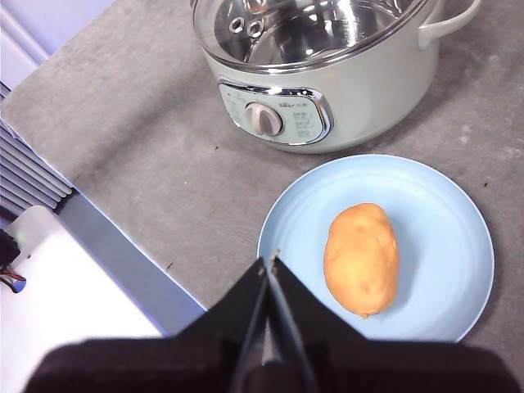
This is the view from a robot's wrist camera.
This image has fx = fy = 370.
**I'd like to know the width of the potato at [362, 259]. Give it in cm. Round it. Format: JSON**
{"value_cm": 6}

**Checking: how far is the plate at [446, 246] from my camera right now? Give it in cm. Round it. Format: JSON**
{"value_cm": 33}

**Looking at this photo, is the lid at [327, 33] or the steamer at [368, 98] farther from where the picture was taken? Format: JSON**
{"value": "lid"}

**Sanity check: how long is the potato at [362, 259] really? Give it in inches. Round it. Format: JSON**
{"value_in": 4}

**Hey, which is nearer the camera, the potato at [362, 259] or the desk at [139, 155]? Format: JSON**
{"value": "potato"}

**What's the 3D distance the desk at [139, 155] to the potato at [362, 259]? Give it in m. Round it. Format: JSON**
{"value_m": 0.35}

